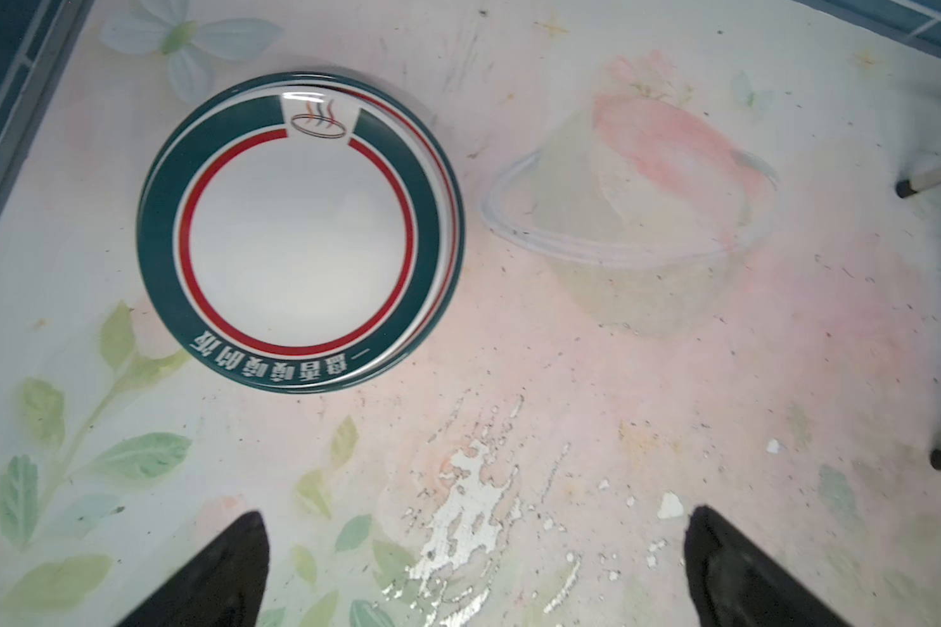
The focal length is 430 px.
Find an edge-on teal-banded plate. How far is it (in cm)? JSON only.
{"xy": [301, 237], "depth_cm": 29.3}
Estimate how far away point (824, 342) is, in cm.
35.6
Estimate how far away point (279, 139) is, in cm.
28.8
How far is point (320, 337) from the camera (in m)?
0.271
